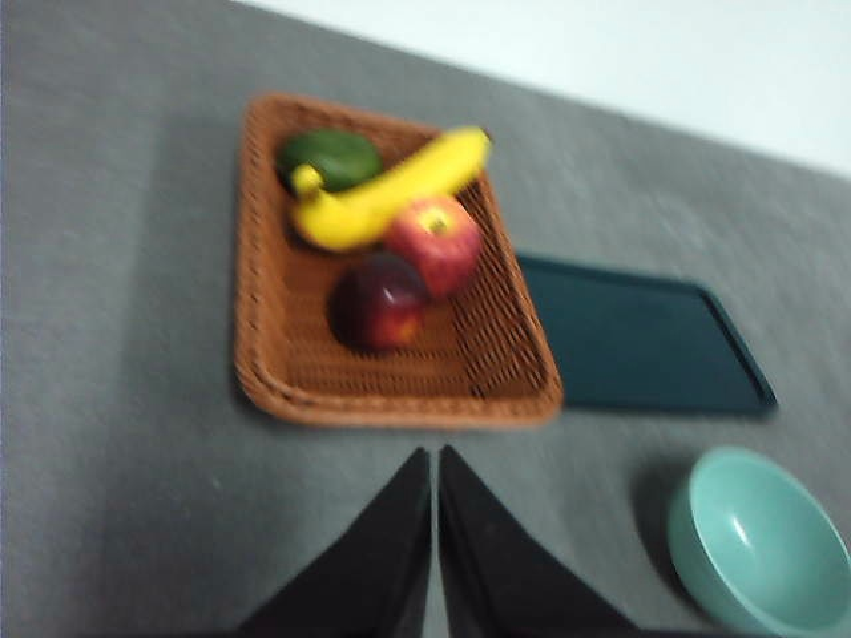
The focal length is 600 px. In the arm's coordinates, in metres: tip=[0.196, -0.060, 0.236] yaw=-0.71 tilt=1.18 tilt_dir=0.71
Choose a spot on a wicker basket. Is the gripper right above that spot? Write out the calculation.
Wicker basket: pixel (266, 392)
Where the gripper would land: below the picture
Error right in the picture ~ -0.038 m
Error up in the picture ~ 0.122 m
Picture right, in the arm's axes = (cos(yaw), sin(yaw)) = (cos(-0.71), sin(-0.71)) = (0.758, -0.652)
Picture up, in the arm's axes = (-sin(yaw), cos(yaw)) = (0.652, 0.758)
Move = error right * picture right + error up * picture up = -0.038 * (0.758, -0.652) + 0.122 * (0.652, 0.758) = (0.051, 0.117) m
Target = tip + move = (0.196, -0.060) + (0.051, 0.117) = (0.247, 0.057) m
Distance to move = sqrt(0.051**2 + 0.117**2) = 0.128 m
Lined up (within 0.02 m)? 0.128 >= 0.02, so no
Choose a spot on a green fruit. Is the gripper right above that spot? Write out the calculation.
Green fruit: pixel (331, 157)
Where the gripper would land: below the picture
Error right in the picture ~ -0.034 m
Error up in the picture ~ 0.335 m
Picture right, in the arm's axes = (cos(yaw), sin(yaw)) = (cos(-0.71), sin(-0.71)) = (0.758, -0.652)
Picture up, in the arm's axes = (-sin(yaw), cos(yaw)) = (0.652, 0.758)
Move = error right * picture right + error up * picture up = -0.034 * (0.758, -0.652) + 0.335 * (0.652, 0.758) = (0.193, 0.276) m
Target = tip + move = (0.196, -0.060) + (0.193, 0.276) = (0.389, 0.216) m
Distance to move = sqrt(0.193**2 + 0.276**2) = 0.337 m
Lined up (within 0.02 m)? 0.337 >= 0.02, so no
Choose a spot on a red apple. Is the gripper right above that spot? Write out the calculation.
Red apple: pixel (436, 245)
Where the gripper would land: below the picture
Error right in the picture ~ 0.046 m
Error up in the picture ~ 0.256 m
Picture right, in the arm's axes = (cos(yaw), sin(yaw)) = (cos(-0.71), sin(-0.71)) = (0.758, -0.652)
Picture up, in the arm's axes = (-sin(yaw), cos(yaw)) = (0.652, 0.758)
Move = error right * picture right + error up * picture up = 0.046 * (0.758, -0.652) + 0.256 * (0.652, 0.758) = (0.202, 0.164) m
Target = tip + move = (0.196, -0.060) + (0.202, 0.164) = (0.398, 0.104) m
Distance to move = sqrt(0.202**2 + 0.164**2) = 0.260 m
Lined up (within 0.02 m)? 0.260 >= 0.02, so no
